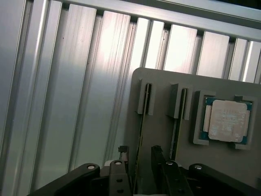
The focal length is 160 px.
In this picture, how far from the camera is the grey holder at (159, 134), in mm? 180 mm.
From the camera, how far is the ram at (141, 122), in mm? 172 mm.
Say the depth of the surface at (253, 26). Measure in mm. 191 mm.
